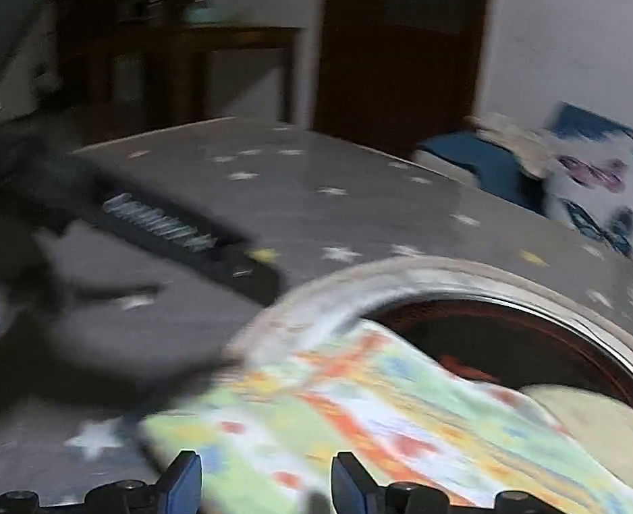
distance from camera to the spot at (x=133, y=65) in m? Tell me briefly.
3.88 m.

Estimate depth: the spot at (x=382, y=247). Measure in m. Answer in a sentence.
The spot at (x=382, y=247) sits about 0.41 m away.

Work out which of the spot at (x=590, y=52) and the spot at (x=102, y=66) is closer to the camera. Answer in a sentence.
The spot at (x=590, y=52) is nearer the lens.

